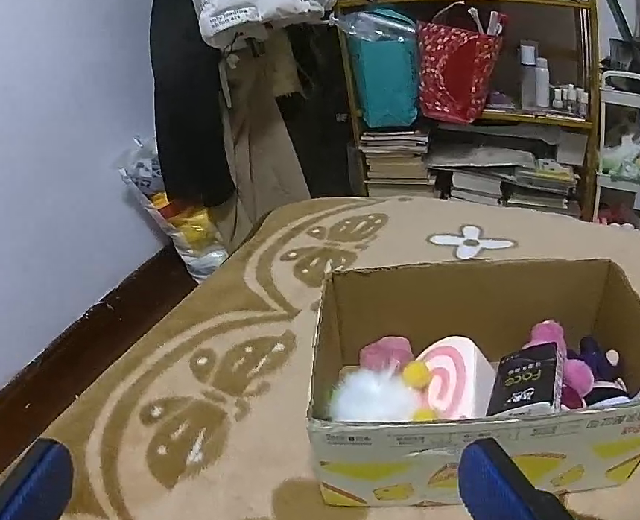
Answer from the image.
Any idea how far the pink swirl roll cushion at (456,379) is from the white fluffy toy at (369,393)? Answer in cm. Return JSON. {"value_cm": 5.6}
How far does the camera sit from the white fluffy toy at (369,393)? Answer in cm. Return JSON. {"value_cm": 25.8}
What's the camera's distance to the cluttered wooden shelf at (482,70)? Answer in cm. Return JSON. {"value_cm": 101.2}
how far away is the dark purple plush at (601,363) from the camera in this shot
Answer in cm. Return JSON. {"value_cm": 30.1}
